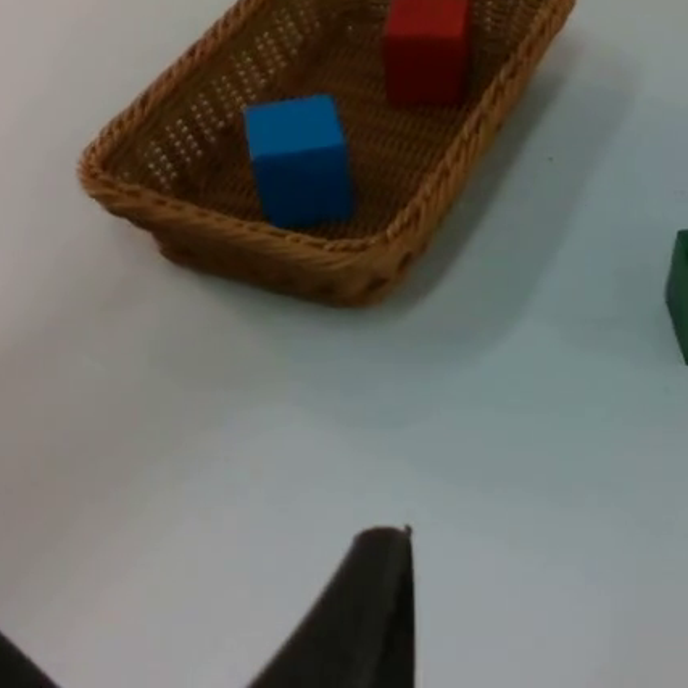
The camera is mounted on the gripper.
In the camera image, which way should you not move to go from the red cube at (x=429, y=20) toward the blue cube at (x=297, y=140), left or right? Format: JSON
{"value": "right"}

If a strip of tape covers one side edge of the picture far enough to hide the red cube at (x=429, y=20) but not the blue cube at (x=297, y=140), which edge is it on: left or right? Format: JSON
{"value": "right"}

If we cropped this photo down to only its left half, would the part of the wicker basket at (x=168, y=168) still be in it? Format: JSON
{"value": "yes"}

